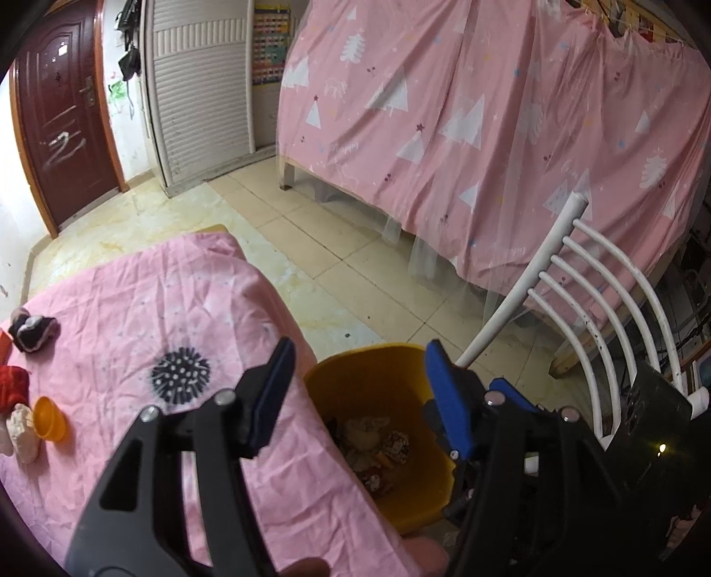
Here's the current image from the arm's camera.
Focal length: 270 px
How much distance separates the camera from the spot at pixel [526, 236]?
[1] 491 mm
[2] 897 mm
2
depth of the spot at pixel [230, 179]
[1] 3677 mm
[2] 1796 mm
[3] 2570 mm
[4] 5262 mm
2
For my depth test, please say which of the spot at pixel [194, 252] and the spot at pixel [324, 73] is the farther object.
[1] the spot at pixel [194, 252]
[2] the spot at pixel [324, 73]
2
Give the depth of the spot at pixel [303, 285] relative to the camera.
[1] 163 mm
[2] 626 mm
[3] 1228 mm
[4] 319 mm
3
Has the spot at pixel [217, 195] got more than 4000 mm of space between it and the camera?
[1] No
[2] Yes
1
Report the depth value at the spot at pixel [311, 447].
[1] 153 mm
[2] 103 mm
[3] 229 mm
1
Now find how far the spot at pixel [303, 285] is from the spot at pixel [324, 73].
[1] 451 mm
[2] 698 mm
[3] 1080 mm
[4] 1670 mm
3
